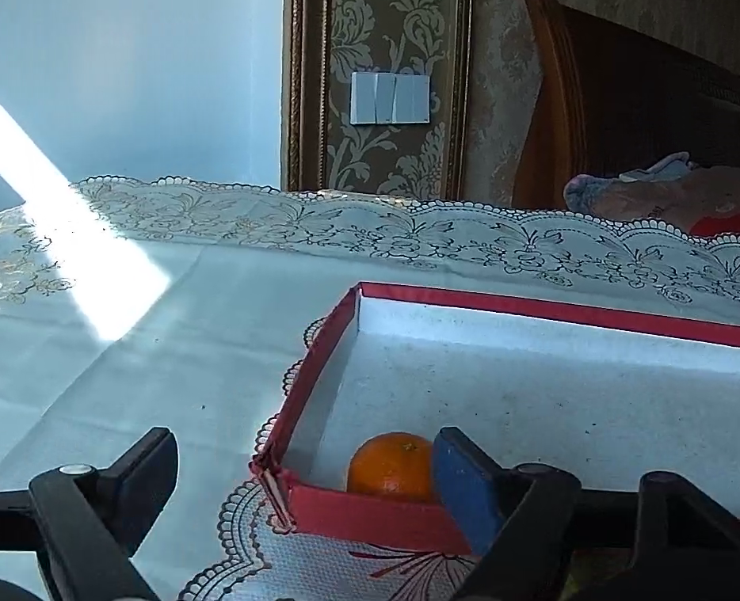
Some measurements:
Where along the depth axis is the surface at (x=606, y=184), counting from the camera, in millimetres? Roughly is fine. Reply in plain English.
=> Depth: 1243 millimetres.
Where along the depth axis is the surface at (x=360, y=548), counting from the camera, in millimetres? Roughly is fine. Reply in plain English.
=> Depth: 223 millimetres.
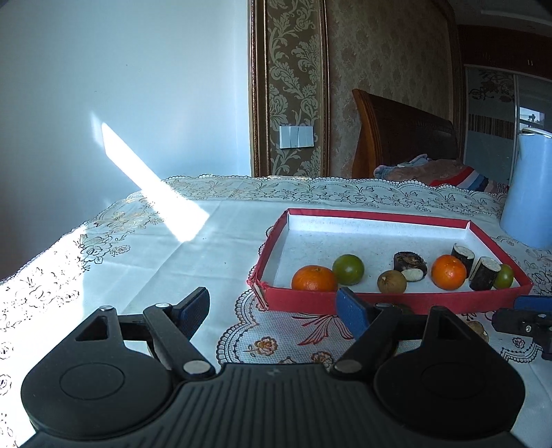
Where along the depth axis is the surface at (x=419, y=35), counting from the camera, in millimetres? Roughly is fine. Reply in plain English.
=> Depth: 1424 millimetres.
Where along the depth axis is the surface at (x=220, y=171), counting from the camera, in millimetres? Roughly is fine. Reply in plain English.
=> Depth: 941 millimetres.
